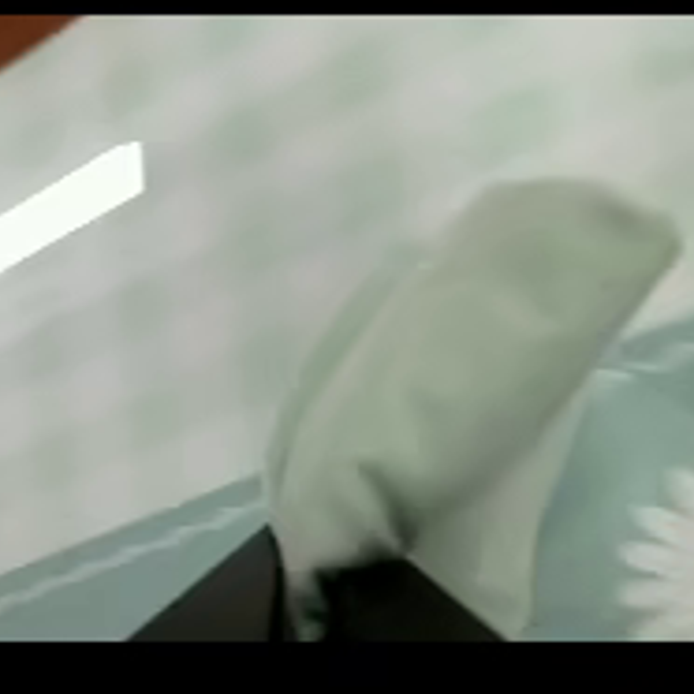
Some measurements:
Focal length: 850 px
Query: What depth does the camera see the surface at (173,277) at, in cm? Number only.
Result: 54.5
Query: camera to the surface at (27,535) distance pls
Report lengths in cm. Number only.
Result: 55.7
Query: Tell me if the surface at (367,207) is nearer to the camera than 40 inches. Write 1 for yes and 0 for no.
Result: 1
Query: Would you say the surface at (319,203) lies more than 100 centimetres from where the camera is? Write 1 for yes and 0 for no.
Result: 0
